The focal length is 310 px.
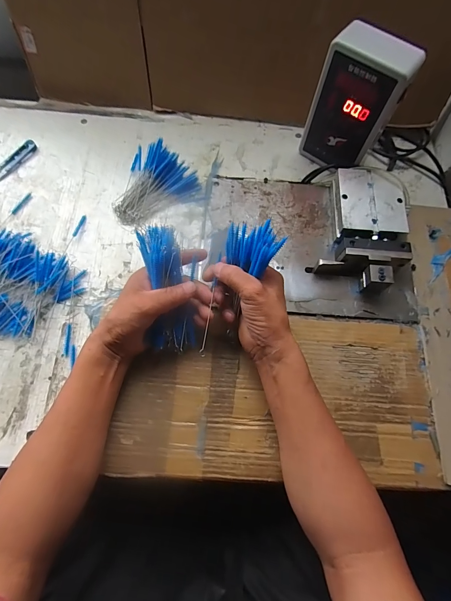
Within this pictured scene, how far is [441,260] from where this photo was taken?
48.0cm

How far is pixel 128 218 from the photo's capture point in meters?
0.49

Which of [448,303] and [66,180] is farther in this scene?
[66,180]

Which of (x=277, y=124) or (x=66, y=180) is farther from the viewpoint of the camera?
(x=277, y=124)

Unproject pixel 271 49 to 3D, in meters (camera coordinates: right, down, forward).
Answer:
(0.078, -0.425, 0.524)

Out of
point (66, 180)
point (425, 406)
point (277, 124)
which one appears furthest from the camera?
point (277, 124)

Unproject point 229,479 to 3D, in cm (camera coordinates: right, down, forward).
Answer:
(0.5, 21.5, 37.1)

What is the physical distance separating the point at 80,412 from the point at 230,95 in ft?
1.91

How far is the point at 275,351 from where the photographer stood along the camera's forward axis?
34.2 centimetres

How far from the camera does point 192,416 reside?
393 mm

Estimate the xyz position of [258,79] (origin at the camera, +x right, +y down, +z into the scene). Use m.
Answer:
(0.059, -0.396, 0.554)

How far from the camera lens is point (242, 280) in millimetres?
343

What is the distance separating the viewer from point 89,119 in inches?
22.56

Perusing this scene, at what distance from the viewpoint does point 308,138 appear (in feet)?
1.71

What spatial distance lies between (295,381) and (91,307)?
0.30m

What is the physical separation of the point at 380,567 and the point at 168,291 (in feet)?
1.12

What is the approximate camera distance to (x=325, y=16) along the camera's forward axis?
18.81 inches

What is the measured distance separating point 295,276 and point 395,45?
12.26 inches

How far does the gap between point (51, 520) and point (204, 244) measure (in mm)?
374

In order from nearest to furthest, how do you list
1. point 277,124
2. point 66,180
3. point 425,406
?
point 425,406
point 66,180
point 277,124

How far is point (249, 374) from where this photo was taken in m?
0.41

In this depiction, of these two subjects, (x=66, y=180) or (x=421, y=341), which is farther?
(x=66, y=180)

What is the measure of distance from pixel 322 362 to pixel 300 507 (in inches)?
6.78
